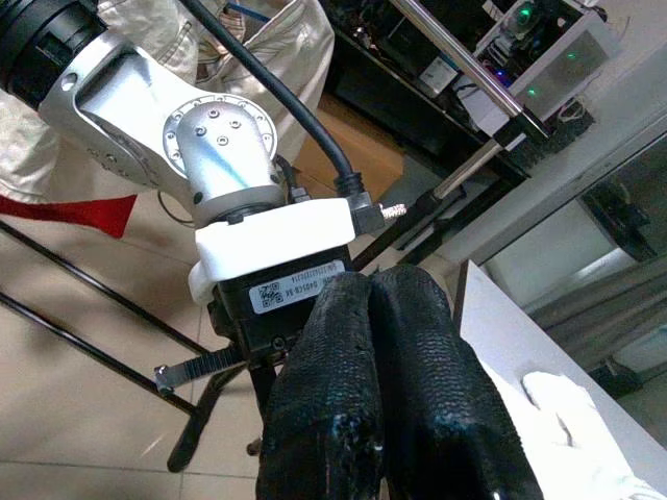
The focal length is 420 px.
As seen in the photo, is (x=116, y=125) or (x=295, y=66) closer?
(x=116, y=125)

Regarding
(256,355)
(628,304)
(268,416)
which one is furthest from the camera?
(628,304)

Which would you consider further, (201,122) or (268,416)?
(201,122)

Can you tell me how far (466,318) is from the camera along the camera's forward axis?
1.770ft

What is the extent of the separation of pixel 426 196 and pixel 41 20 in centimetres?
55.2

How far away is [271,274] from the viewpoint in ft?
0.470

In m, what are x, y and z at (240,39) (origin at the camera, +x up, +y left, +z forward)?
(0.282, 0.127, 0.585)

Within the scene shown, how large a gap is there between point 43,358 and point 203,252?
933 mm

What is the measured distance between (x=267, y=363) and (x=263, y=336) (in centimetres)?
1.5

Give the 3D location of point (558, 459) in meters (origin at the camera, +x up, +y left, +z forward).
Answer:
(-0.207, -0.215, 0.400)

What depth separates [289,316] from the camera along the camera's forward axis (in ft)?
0.488

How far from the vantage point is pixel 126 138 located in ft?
0.674

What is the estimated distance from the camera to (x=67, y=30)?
19.5 cm

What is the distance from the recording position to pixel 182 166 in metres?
0.202

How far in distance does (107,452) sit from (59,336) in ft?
0.836

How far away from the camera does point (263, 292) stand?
5.68 inches

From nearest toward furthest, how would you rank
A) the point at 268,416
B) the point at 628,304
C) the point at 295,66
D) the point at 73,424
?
1. the point at 268,416
2. the point at 295,66
3. the point at 73,424
4. the point at 628,304

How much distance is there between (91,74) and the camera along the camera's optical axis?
0.200 metres

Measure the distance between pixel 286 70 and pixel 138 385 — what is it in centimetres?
73.3

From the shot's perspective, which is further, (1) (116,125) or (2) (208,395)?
(2) (208,395)

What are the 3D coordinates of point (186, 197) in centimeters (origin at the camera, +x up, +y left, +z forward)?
(2.2, 7.2, 21.0)

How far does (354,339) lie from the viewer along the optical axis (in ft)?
0.216

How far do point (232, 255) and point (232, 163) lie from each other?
8.2 centimetres
